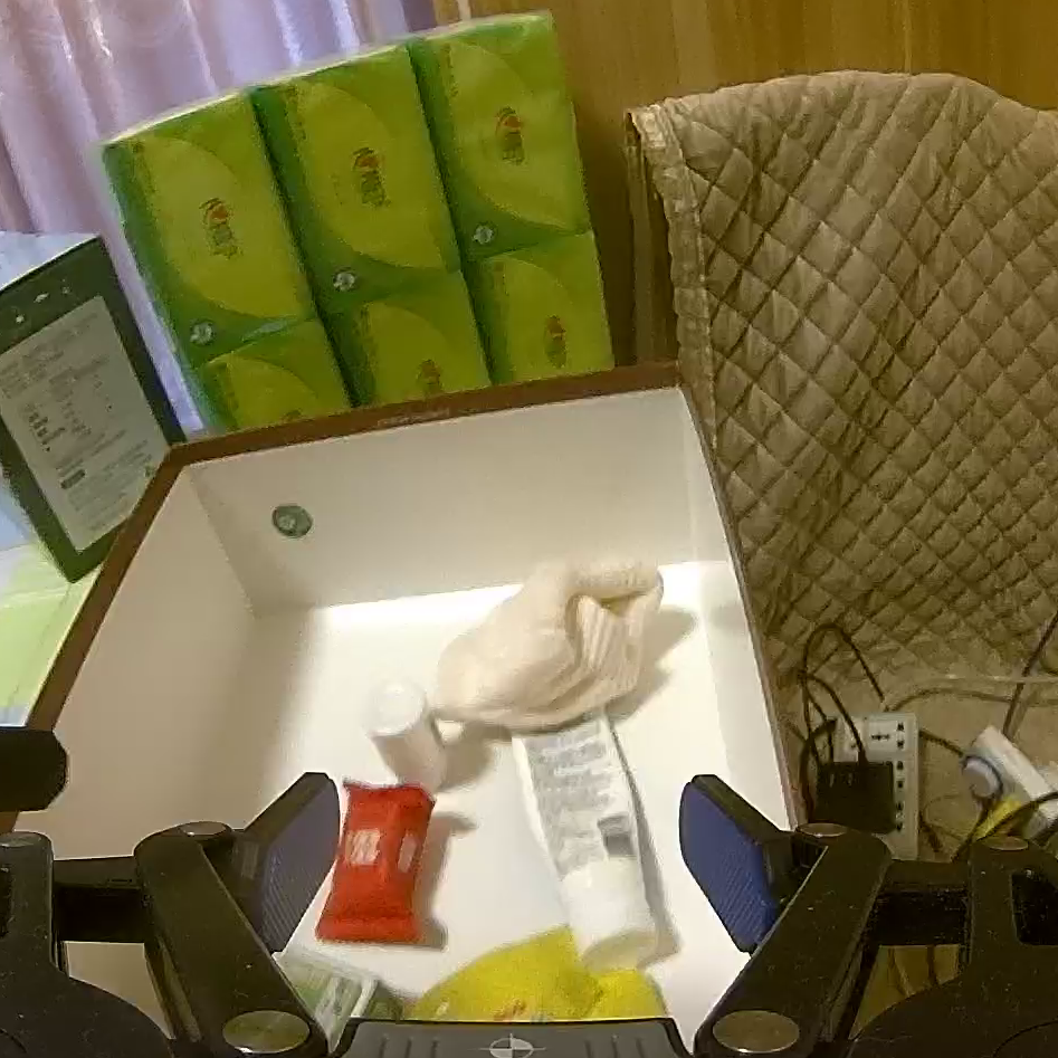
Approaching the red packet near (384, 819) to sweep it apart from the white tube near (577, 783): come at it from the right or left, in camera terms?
Right
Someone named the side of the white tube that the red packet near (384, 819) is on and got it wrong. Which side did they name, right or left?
Right
